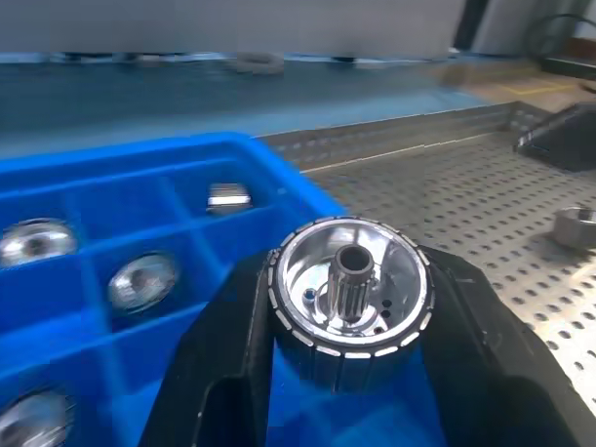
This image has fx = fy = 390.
The scene depth at pixel <339, 172> is 14.2 inches.
Measured from the camera, pixel <469, 173> is 15.5 inches away.
Pixel <276, 309> appears at a camera distance of 3.1 inches.
The vector from pixel <277, 197> to pixel <498, 251> has a length of 7.0 inches.
The distance of pixel <339, 172> from pixel <469, 173> is about 5.6 inches.
Looking at pixel <498, 251> and pixel <355, 348>, the one further back is pixel <498, 251>.
